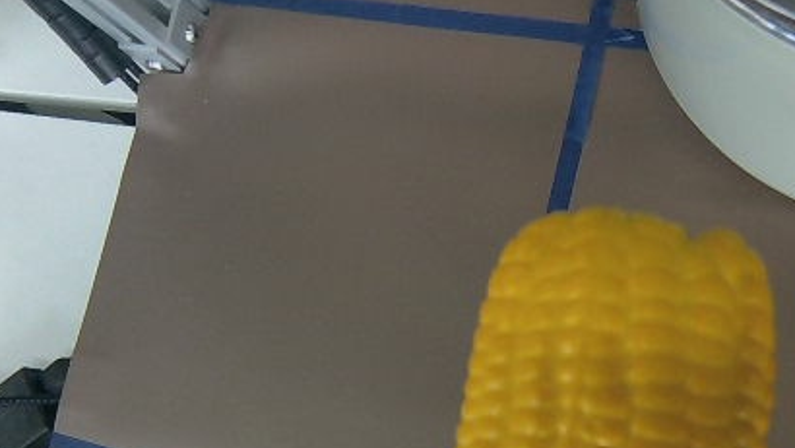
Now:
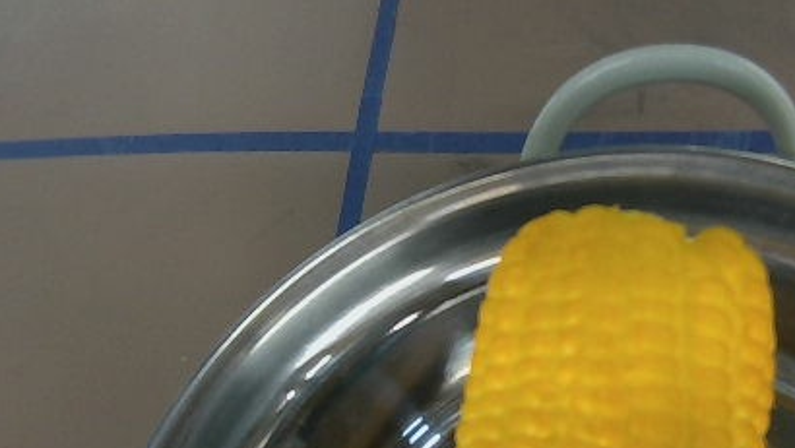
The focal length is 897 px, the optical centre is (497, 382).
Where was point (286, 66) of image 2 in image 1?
out of view
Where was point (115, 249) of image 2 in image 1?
out of view
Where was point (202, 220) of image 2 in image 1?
out of view
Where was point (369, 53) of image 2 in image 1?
out of view
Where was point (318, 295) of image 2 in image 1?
out of view
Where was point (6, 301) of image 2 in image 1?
out of view
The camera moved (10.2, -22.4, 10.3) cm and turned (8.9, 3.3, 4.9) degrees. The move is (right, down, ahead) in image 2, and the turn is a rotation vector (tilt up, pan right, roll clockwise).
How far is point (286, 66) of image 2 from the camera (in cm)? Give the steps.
Match in image 1: out of view, so can't triangulate
Depth by eye ≈ 41.3 cm
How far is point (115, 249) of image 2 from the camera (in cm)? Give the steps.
Match in image 1: out of view, so can't triangulate
Depth by eye ≈ 40.8 cm
